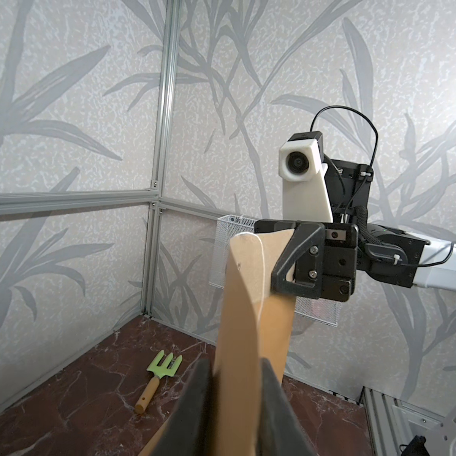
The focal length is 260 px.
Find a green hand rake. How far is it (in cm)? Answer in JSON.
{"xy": [161, 371], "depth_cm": 64.0}
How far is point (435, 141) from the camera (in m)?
0.595
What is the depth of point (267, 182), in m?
0.741
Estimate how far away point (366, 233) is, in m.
0.316
